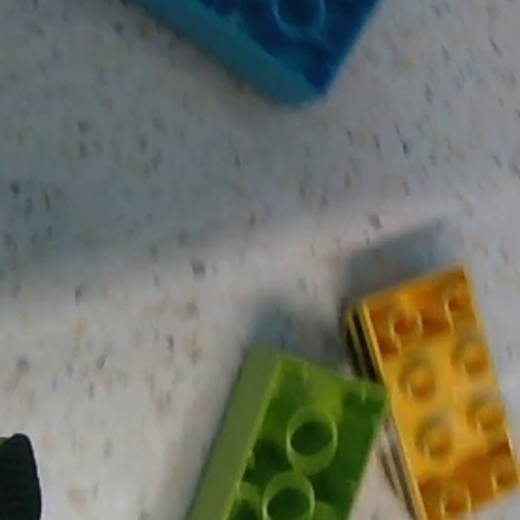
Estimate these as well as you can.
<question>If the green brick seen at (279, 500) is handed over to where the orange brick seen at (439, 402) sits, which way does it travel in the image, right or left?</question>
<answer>right</answer>
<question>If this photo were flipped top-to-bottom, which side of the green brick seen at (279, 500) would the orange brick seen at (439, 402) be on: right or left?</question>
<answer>right</answer>
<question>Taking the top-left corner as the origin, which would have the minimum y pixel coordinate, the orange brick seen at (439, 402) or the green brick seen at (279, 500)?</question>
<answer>the orange brick</answer>
